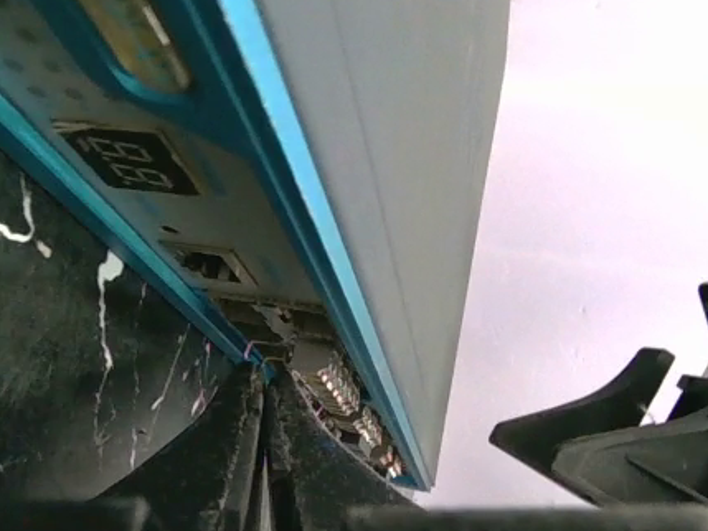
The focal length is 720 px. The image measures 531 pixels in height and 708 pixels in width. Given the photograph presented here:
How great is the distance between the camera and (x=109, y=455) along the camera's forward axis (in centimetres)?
13.0

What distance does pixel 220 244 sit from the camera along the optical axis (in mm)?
113

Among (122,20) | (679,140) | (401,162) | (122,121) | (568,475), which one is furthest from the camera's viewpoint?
(679,140)

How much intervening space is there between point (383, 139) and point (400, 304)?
5.3 cm

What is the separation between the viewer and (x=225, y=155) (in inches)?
3.27

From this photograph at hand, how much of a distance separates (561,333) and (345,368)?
713 mm

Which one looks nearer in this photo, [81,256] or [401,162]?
[81,256]

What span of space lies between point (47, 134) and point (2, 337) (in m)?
0.030

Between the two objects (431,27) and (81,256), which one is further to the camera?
(431,27)

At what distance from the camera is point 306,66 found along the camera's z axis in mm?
75

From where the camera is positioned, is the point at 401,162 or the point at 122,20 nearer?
the point at 122,20

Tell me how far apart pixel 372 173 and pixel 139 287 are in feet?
0.166

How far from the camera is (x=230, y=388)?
12.7cm

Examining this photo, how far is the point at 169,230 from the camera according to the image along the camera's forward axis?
0.111 meters

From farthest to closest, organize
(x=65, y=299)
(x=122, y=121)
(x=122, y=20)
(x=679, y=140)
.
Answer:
(x=679, y=140), (x=65, y=299), (x=122, y=121), (x=122, y=20)

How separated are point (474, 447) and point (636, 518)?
32.57 inches

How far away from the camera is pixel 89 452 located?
0.401 ft

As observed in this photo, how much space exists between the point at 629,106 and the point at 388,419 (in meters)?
0.766

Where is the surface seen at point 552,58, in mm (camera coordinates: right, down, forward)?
(216, -229, 829)

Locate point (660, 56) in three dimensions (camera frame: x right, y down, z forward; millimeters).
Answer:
(322, -220, 804)

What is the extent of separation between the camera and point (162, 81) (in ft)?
0.212

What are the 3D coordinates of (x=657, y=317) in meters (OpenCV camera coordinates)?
(0.329, 0.058, 0.818)

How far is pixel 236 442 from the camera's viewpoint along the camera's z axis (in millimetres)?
99
